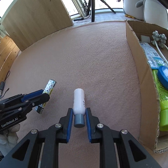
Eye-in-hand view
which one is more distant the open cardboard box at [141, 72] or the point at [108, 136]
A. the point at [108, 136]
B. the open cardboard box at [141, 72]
B. the open cardboard box at [141, 72]
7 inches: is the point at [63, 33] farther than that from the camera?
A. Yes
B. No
A. Yes
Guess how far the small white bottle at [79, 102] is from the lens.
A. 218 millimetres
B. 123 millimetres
B. 123 millimetres
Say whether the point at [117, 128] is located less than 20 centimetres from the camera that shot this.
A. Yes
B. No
A. Yes
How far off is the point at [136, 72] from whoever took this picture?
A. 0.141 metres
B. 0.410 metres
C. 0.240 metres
A. 0.141 metres
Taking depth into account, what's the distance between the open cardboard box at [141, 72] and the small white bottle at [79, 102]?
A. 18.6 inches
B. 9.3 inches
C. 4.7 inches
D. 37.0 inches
C. 4.7 inches
